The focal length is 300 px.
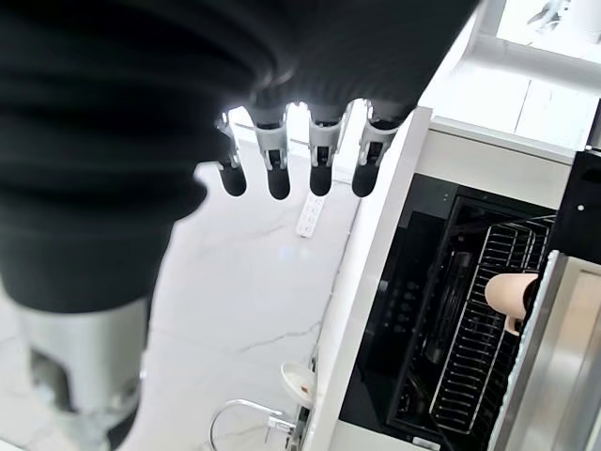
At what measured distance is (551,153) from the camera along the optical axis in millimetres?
483

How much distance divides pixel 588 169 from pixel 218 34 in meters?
0.38

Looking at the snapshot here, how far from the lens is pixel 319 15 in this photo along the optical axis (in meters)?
0.06

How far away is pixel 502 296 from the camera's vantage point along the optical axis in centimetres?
41.4

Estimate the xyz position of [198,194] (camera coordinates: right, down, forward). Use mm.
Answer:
(-21, -11, 71)

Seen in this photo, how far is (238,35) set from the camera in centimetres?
5.5

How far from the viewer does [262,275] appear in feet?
2.77

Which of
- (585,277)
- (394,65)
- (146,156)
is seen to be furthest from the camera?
(585,277)

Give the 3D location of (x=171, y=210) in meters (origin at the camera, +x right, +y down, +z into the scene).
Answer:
(-0.025, -0.006, 0.065)

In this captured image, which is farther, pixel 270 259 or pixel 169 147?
pixel 270 259

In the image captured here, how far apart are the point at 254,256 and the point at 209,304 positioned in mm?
195

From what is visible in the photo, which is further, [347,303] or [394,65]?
[347,303]

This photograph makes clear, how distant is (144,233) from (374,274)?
0.40 meters

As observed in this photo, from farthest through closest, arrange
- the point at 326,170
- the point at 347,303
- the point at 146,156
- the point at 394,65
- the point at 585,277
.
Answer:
the point at 347,303 → the point at 585,277 → the point at 326,170 → the point at 394,65 → the point at 146,156

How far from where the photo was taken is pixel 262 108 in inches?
4.01

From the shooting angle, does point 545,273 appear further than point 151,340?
No

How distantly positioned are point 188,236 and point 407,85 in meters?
0.83

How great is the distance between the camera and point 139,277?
0.07m

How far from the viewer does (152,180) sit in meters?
0.06

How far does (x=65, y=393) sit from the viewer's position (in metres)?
0.07

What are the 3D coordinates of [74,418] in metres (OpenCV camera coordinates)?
(-0.048, 0.041, 0.068)

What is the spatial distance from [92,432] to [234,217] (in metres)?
0.78

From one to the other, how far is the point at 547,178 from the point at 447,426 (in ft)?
1.51
